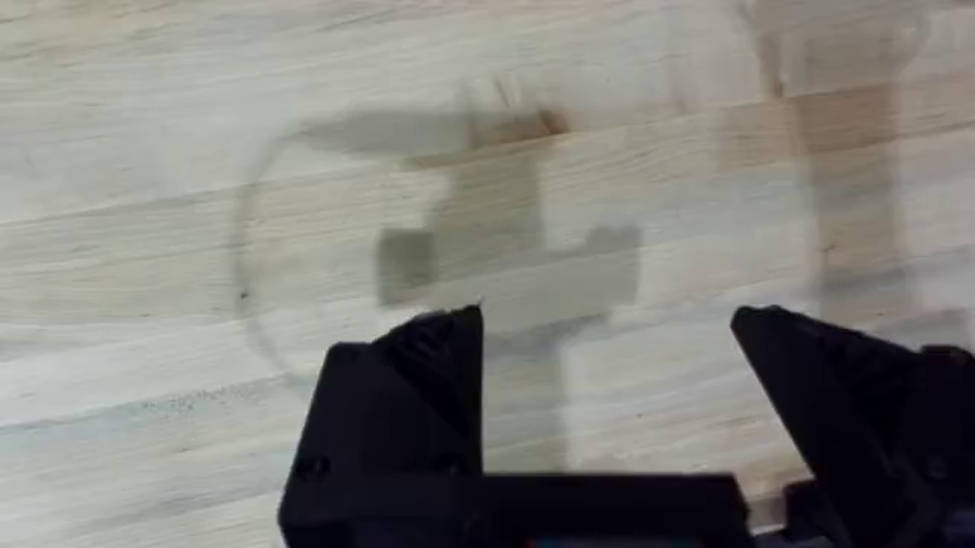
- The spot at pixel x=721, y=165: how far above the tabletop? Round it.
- 0 cm
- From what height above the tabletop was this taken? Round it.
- 41 cm
